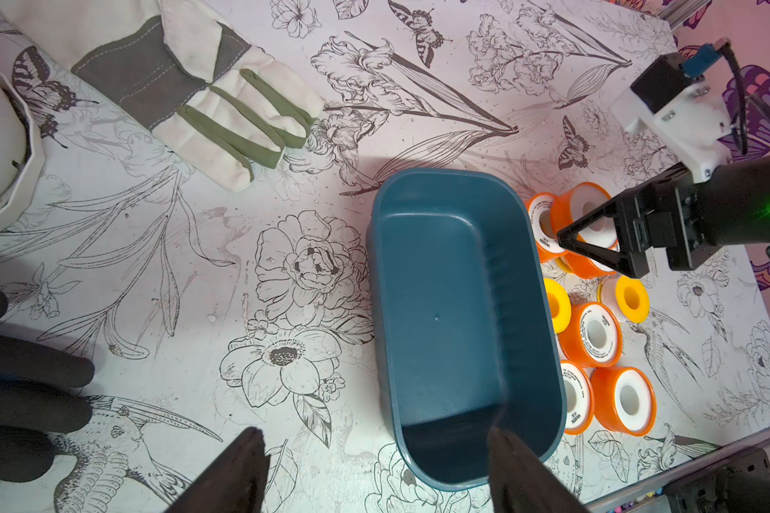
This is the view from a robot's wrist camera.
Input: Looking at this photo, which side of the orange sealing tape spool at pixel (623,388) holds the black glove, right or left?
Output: Left
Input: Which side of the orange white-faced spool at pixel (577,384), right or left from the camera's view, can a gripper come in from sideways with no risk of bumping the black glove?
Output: Right
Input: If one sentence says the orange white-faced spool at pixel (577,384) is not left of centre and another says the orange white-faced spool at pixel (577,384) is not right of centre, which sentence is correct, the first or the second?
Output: The first
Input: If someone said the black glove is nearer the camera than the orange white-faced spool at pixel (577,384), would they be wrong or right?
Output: Right
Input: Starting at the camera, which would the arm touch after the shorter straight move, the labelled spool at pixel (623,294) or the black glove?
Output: The black glove
